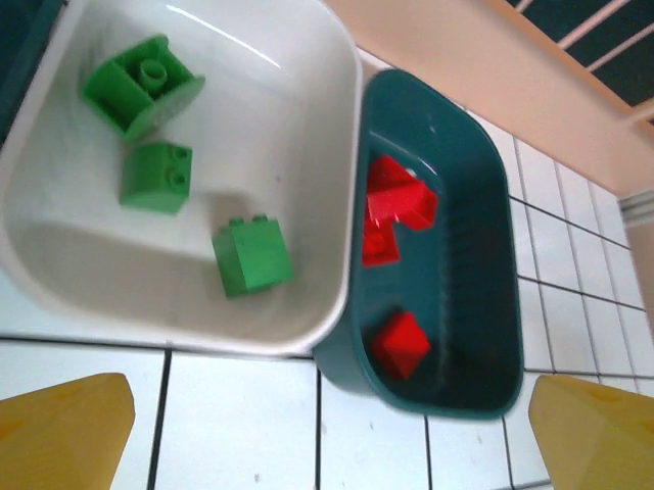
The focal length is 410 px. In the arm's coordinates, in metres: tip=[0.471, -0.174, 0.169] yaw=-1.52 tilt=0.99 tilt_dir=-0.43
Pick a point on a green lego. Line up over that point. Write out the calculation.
Green lego: pixel (139, 89)
Where the gripper would land: (160, 399)
Gap right in the picture: about -0.044 m
Gap up in the picture: about 0.150 m
Picture right, in the arm's axes = (cos(yaw), sin(yaw)) = (cos(-1.52), sin(-1.52)) = (0.051, -0.999)
Picture up, in the arm's axes = (-sin(yaw), cos(yaw)) = (0.999, 0.051)
Move = gap right * picture right + gap up * picture up = -0.044 * (0.051, -0.999) + 0.150 * (0.999, 0.051) = (0.148, 0.052) m
Target = tip + move = (0.471, -0.174) + (0.148, 0.052) = (0.619, -0.122) m
Length of the move = sqrt(0.148^2 + 0.052^2) = 0.157 m
Lined up already (within 0.02 m)? 0.157 >= 0.02, so no
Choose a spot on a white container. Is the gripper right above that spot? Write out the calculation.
White container: pixel (271, 125)
Where the gripper would land: (160, 399)
Gap right in the picture: about 0.050 m
Gap up in the picture: about 0.195 m
Picture right, in the arm's axes = (cos(yaw), sin(yaw)) = (cos(-1.52), sin(-1.52)) = (0.051, -0.999)
Picture up, in the arm's axes = (-sin(yaw), cos(yaw)) = (0.999, 0.051)
Move = gap right * picture right + gap up * picture up = 0.050 * (0.051, -0.999) + 0.195 * (0.999, 0.051) = (0.197, -0.040) m
Target = tip + move = (0.471, -0.174) + (0.197, -0.040) = (0.668, -0.214) m
Length of the move = sqrt(0.197^2 + (-0.040)^2) = 0.201 m
Lined up (within 0.02 m)? 0.201 >= 0.02, so no
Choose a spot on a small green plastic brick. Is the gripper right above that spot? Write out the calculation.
Small green plastic brick: pixel (250, 250)
Where the gripper would land: (160, 399)
Gap right in the picture: about 0.030 m
Gap up in the picture: about 0.081 m
Picture right, in the arm's axes = (cos(yaw), sin(yaw)) = (cos(-1.52), sin(-1.52)) = (0.051, -0.999)
Picture up, in the arm's axes = (-sin(yaw), cos(yaw)) = (0.999, 0.051)
Move = gap right * picture right + gap up * picture up = 0.030 * (0.051, -0.999) + 0.081 * (0.999, 0.051) = (0.082, -0.026) m
Target = tip + move = (0.471, -0.174) + (0.082, -0.026) = (0.553, -0.200) m
Length of the move = sqrt(0.082^2 + (-0.026)^2) = 0.086 m
Lined up (within 0.02 m)? 0.086 >= 0.02, so no
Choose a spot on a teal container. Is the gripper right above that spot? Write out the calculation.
Teal container: pixel (455, 280)
Where the gripper would land: (160, 399)
Gap right in the picture: about 0.232 m
Gap up in the picture: about 0.101 m
Picture right, in the arm's axes = (cos(yaw), sin(yaw)) = (cos(-1.52), sin(-1.52)) = (0.051, -0.999)
Picture up, in the arm's axes = (-sin(yaw), cos(yaw)) = (0.999, 0.051)
Move = gap right * picture right + gap up * picture up = 0.232 * (0.051, -0.999) + 0.101 * (0.999, 0.051) = (0.113, -0.227) m
Target = tip + move = (0.471, -0.174) + (0.113, -0.227) = (0.584, -0.401) m
Length of the move = sqrt(0.113^2 + (-0.227)^2) = 0.254 m
Lined up (within 0.02 m)? 0.254 >= 0.02, so no
